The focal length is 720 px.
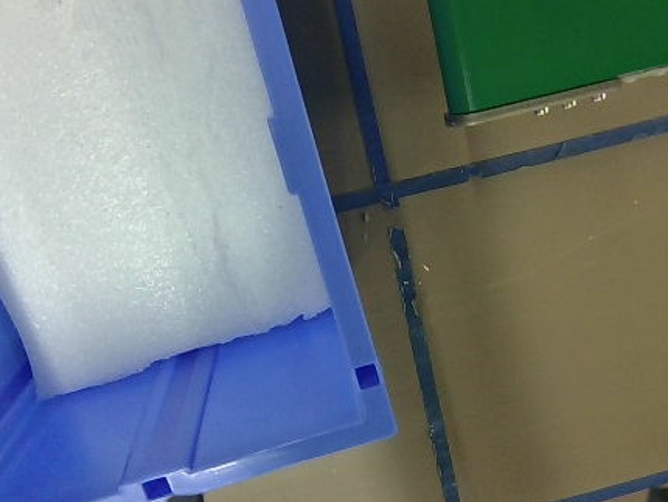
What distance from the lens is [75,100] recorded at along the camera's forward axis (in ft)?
1.154

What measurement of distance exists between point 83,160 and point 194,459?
157mm

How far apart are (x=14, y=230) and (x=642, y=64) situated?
0.314m

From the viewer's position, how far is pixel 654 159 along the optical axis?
16.23 inches

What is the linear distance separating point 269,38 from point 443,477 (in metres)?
0.320

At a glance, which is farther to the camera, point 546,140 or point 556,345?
point 556,345

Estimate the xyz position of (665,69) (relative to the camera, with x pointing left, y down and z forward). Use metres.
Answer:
(-0.156, -0.086, 0.330)

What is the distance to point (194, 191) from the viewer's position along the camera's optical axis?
0.368 m

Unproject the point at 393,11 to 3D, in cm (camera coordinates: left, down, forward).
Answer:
(-3.2, -12.7, 37.9)

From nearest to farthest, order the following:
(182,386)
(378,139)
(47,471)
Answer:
(47,471), (182,386), (378,139)

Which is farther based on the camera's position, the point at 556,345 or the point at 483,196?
the point at 556,345

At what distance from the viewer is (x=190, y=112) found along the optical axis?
357 mm

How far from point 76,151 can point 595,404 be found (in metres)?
0.345

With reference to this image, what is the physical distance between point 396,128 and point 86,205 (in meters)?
0.168

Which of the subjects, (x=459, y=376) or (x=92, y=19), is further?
(x=459, y=376)

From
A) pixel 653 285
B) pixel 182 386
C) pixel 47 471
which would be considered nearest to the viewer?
pixel 47 471

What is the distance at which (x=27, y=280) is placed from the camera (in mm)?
373

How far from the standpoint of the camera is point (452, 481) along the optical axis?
18.33 inches

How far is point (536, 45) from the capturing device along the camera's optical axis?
1.060 ft

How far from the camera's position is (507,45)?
32.2 cm

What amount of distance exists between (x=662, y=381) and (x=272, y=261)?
26.8cm

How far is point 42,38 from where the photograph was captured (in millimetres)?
343

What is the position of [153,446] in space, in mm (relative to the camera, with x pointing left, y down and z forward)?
(80, 87, 323)
